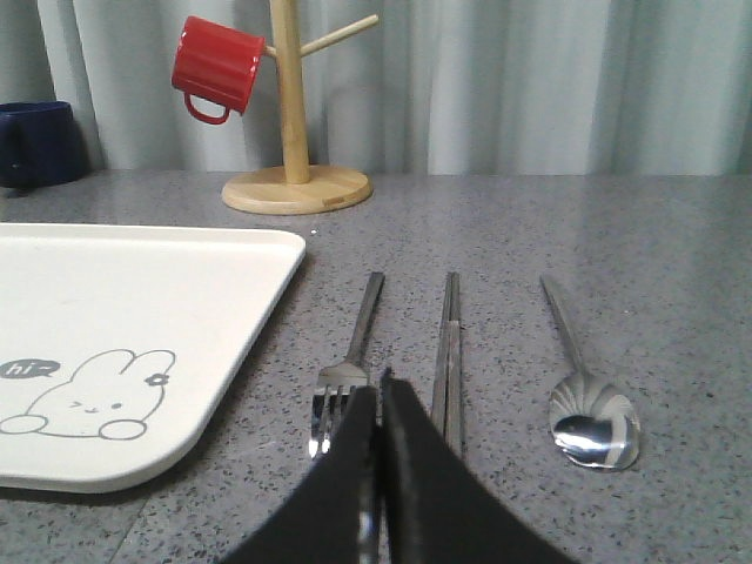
Carrying the fork seen at (337, 381) to the white plate seen at (132, 326) means a horizontal move to the left in the frame.
The position of the spoon seen at (593, 422), relative to the white plate seen at (132, 326) in the camera's left/right, up/down and forward/back directions, is 9.3 inches right, 1.3 inches down and 3.5 inches back.
